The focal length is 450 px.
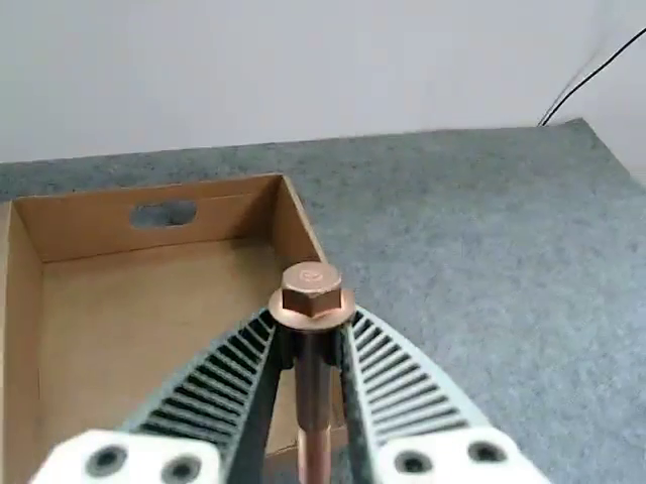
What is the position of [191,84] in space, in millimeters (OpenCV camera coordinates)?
(-114, -137, 397)

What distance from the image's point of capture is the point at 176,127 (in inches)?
16.63

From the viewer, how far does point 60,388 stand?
0.27 m

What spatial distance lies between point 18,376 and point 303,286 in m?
0.21

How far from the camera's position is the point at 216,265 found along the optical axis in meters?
0.35

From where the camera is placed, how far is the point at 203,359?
0.10 m

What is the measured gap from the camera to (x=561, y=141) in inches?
23.90

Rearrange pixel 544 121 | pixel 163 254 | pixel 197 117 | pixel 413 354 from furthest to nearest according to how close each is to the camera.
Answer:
pixel 544 121 → pixel 197 117 → pixel 163 254 → pixel 413 354

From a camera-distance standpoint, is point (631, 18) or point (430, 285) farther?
point (631, 18)

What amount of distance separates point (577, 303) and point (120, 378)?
1.234ft

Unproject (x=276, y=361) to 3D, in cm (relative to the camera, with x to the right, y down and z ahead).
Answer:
(-1.2, 2.9, 11.2)

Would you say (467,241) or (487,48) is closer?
(467,241)

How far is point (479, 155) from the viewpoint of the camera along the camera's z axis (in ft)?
1.77

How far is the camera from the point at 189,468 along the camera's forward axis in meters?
0.07

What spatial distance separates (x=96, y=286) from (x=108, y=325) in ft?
0.11

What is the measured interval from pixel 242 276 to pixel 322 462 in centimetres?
22.5

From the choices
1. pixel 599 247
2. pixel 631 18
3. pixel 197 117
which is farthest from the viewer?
pixel 631 18

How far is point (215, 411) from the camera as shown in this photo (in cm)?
8.5

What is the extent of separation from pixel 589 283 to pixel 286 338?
409 millimetres

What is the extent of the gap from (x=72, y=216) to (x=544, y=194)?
0.47 metres

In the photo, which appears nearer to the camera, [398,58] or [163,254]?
[163,254]

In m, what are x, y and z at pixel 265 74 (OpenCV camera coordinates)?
(-0.052, -0.153, 0.418)

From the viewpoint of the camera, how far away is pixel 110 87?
0.37 m
